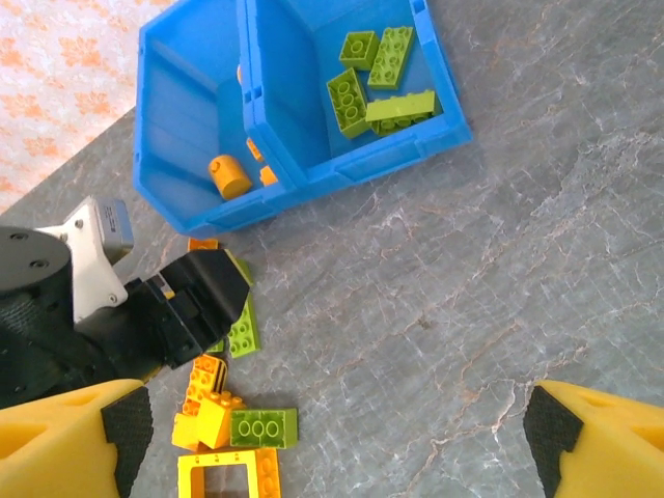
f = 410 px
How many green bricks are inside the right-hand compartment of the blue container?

Four green bricks

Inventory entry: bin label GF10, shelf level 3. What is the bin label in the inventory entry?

GF10

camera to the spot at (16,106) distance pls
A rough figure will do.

Close to 24 in.

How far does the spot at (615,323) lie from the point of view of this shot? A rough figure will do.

I'd say 11 in.

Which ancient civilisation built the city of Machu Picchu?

The Inca

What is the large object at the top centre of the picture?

A blue divided bin

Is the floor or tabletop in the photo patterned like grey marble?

Yes, the surface is grey with a marble pattern.

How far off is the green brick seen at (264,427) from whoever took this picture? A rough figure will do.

14 in, roughly.

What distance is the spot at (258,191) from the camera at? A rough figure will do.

Somewhere near 15 in.

